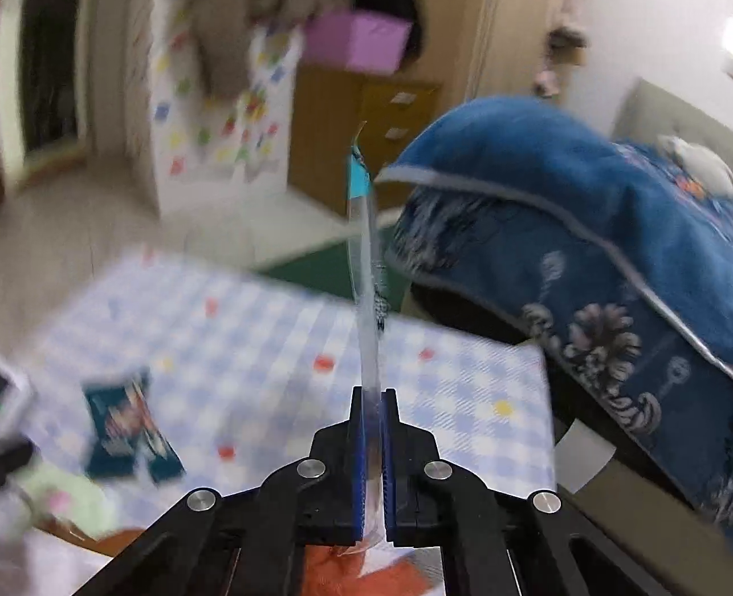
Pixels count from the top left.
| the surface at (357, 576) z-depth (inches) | 5.2 |
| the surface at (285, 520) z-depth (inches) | 2.3 |
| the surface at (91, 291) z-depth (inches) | 11.1 |
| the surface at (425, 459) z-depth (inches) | 3.3 |
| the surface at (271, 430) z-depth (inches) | 8.2 |
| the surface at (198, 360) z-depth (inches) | 9.5 |
